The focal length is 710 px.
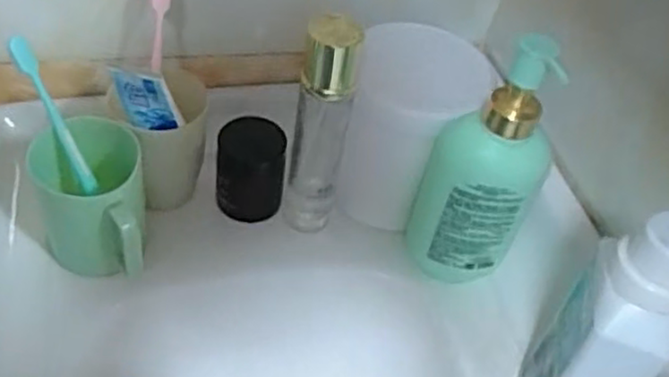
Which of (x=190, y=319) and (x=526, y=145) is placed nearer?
(x=526, y=145)

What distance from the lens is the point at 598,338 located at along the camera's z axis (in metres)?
0.389

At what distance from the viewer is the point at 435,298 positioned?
0.579m

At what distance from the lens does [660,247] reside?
1.188ft

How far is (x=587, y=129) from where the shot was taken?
56.6 cm

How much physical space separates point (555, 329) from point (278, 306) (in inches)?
8.59

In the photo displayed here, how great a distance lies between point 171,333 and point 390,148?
0.230 meters

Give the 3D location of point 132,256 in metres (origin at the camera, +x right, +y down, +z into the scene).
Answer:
(-0.148, 0.050, 0.515)

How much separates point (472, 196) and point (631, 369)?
15.6 centimetres

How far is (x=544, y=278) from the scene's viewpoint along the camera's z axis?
22.27 inches

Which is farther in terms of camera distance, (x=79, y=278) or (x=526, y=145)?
(x=79, y=278)

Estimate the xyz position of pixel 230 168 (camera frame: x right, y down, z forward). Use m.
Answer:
(-0.086, -0.016, 0.580)

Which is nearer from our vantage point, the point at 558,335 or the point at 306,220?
the point at 558,335

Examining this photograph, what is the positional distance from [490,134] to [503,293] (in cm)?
15.3

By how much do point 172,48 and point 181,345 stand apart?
0.855 ft

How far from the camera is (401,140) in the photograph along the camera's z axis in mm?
553

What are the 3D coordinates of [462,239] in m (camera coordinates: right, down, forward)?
(0.095, 0.038, 0.536)

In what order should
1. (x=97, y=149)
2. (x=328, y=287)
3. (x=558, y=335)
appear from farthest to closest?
(x=328, y=287) > (x=97, y=149) > (x=558, y=335)

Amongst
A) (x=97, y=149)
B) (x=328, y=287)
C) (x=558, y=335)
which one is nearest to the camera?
(x=558, y=335)

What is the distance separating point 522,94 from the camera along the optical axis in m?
0.469

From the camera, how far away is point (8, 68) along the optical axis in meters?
0.591

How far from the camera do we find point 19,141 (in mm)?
584

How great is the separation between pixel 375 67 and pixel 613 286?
0.819ft
